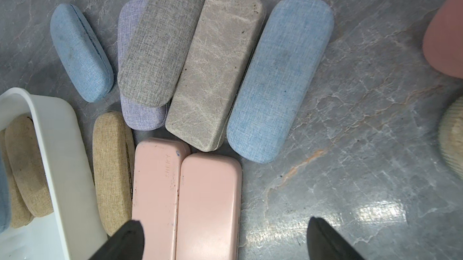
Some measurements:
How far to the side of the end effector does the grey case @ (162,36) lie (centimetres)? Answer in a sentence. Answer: It comes to 7.0 cm to the left.
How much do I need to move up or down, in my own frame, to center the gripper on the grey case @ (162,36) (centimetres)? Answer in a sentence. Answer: Move 4.5 cm up.
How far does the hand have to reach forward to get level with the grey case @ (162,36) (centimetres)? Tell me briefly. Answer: Approx. 17.7 cm.
